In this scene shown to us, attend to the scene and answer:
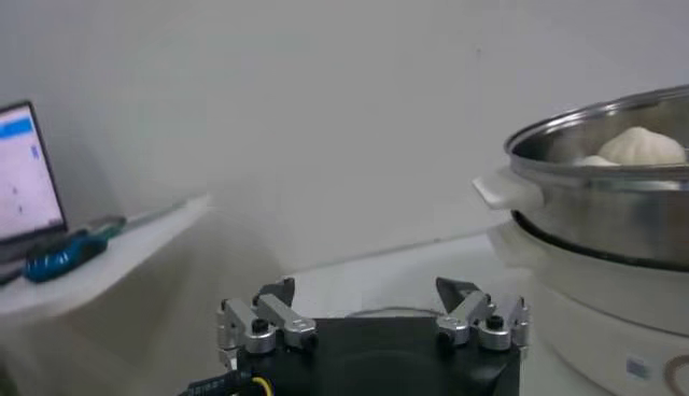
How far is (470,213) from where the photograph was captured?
2.196 feet

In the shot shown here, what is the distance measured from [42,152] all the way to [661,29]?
1.072 metres

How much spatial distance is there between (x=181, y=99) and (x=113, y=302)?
0.507 m

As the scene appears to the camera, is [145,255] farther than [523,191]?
Yes

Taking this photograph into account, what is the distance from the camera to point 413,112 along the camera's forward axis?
2.062ft

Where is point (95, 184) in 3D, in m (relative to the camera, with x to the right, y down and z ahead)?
(-0.528, -0.035, 0.732)

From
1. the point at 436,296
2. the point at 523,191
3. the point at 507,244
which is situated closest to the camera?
the point at 523,191

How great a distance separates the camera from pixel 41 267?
0.379m

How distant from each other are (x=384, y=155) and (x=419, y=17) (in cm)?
23.5

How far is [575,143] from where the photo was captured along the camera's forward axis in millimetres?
406

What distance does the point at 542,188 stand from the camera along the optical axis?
292 mm

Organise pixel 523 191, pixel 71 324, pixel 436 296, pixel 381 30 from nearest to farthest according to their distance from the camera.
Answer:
1. pixel 523 191
2. pixel 436 296
3. pixel 381 30
4. pixel 71 324

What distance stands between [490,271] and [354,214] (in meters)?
0.268

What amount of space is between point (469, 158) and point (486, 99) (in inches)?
4.14

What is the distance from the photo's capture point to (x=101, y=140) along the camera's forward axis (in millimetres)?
703

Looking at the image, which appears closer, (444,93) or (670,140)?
(670,140)

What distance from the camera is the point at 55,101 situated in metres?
0.692

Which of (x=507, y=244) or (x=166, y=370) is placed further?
(x=166, y=370)

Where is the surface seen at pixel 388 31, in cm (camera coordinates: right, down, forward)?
(6.8, -28.4, 59.1)

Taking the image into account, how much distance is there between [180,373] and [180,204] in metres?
0.484

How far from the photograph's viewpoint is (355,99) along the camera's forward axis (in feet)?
2.071

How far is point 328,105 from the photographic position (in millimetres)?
639

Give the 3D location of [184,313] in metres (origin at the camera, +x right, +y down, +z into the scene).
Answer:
(-0.371, 0.255, 0.800)
